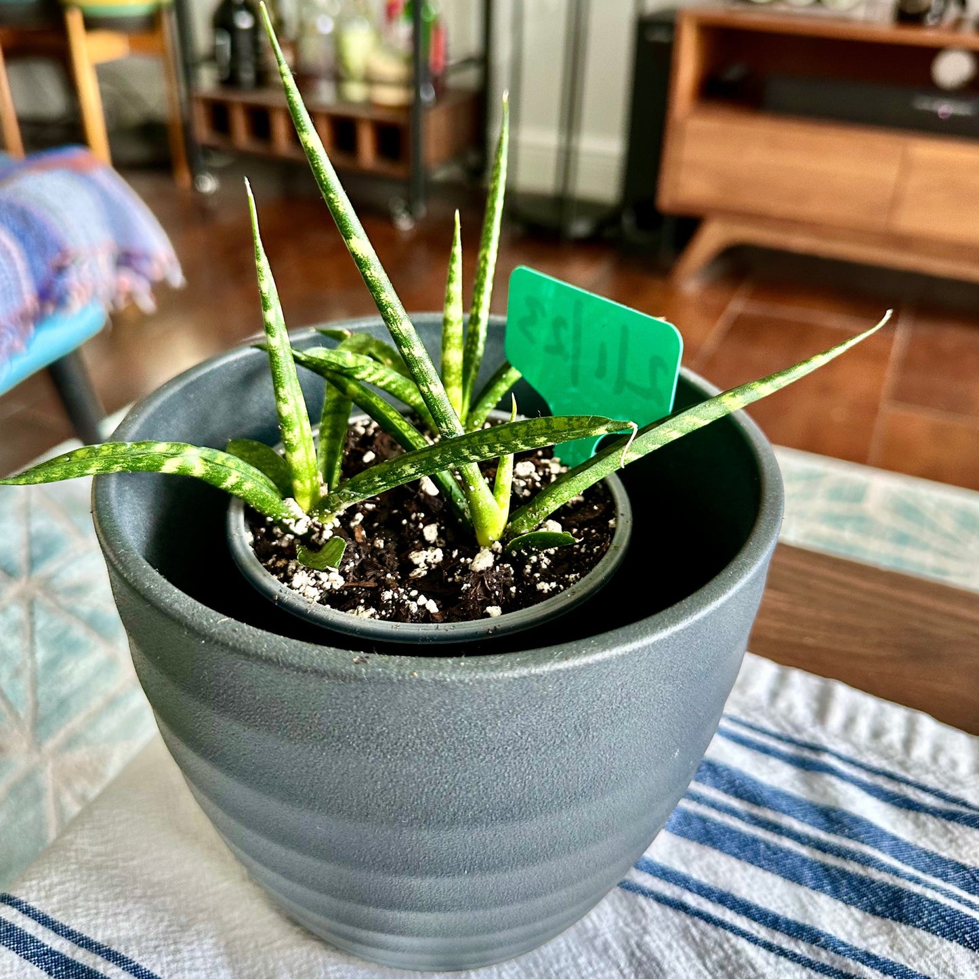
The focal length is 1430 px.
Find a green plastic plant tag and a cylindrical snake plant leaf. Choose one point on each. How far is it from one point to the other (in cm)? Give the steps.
Green plastic plant tag: pixel (591, 353), depth ~ 42.2 cm
Cylindrical snake plant leaf: pixel (666, 437), depth ~ 37.0 cm
Gap across the image ~ 3.1 cm
Depth gap = 42.2 - 37.0 = 5.2 cm
Straight-line distance = sqrt(gap across the image**2 + depth gap**2) = sqrt(3.1**2 + 5.2**2) = 6.1 cm
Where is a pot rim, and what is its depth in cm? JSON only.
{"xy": [425, 666], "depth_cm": 32.7}
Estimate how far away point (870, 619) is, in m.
0.518
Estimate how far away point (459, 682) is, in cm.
32.4
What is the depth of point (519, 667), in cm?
32.6
